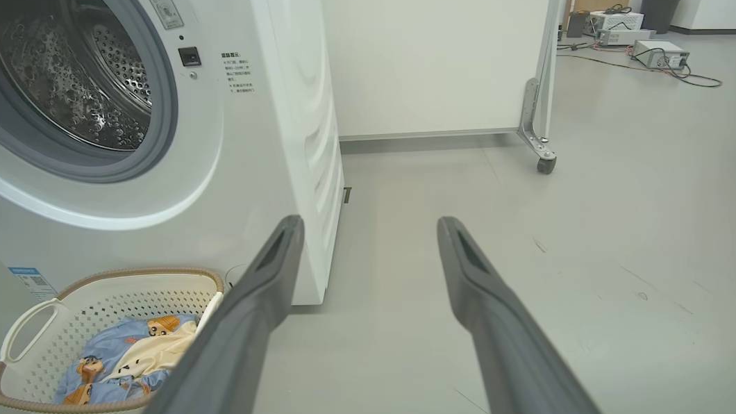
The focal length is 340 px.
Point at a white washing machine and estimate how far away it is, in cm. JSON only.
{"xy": [275, 119], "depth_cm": 39.6}
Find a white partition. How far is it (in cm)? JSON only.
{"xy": [441, 35], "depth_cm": 87.3}
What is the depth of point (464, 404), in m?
0.449
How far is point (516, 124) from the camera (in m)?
1.004
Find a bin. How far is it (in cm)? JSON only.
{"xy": [659, 7], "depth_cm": 214.6}
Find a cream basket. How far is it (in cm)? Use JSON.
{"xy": [94, 292], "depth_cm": 51.5}
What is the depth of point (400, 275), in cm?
65.3
